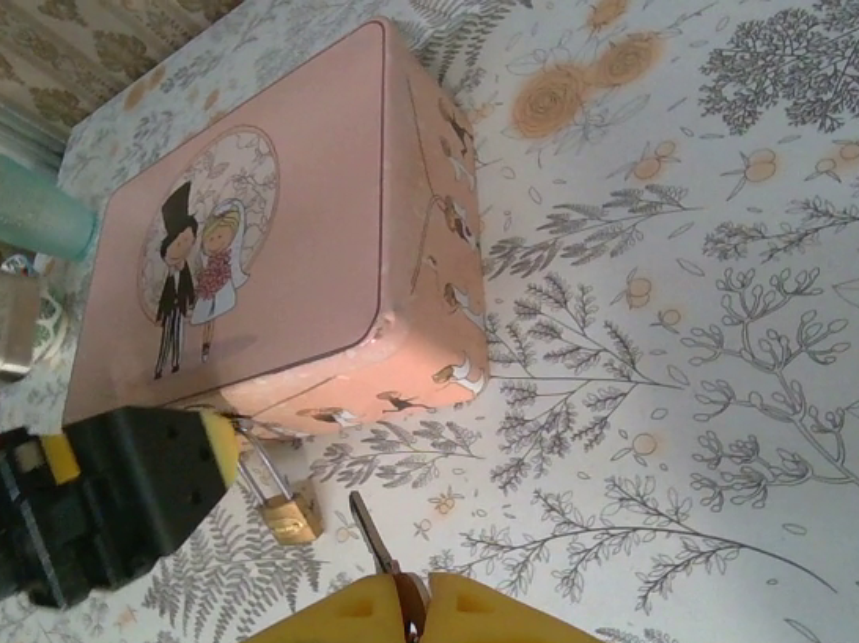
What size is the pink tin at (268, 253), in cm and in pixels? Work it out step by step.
True span ~ 18.9 cm
Edge pixels: (260, 93), (279, 435)
Apparent span = sqrt((279 - 260)**2 + (435 - 93)**2) = 343 px
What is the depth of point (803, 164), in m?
0.243
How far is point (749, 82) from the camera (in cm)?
26.6
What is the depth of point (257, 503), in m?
0.366
